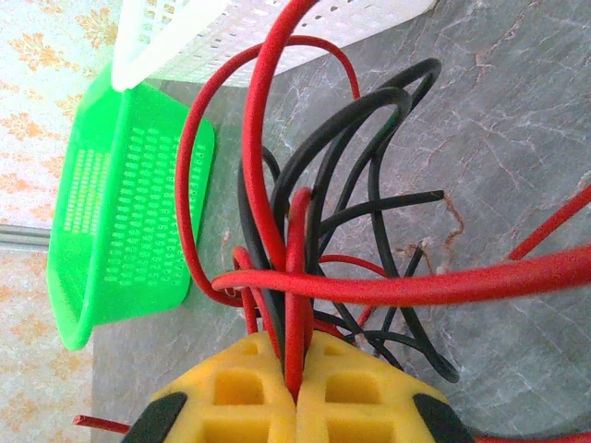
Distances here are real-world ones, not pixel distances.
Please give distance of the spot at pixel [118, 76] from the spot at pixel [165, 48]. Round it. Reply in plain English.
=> It comes to 12 cm.
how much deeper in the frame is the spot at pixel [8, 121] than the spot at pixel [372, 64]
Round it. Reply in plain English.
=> Roughly 34 cm farther from the camera.
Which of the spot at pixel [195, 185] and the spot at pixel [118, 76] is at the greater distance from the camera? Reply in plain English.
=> The spot at pixel [195, 185] is further.
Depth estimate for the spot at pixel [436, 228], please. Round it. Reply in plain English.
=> The camera is 17 cm from the spot at pixel [436, 228].
